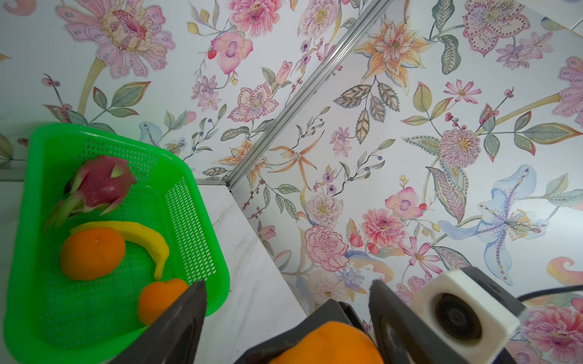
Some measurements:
Out of the orange at <328, 345> and the dragon fruit at <100, 185>, the one positioned farther from the gripper's fingertips is the dragon fruit.
The horizontal direction the orange at <328, 345> must move in the image to reach the banana at <148, 236> is left.
In distance from the camera, the orange at <328, 345> compared with the banana at <148, 236> is closer.
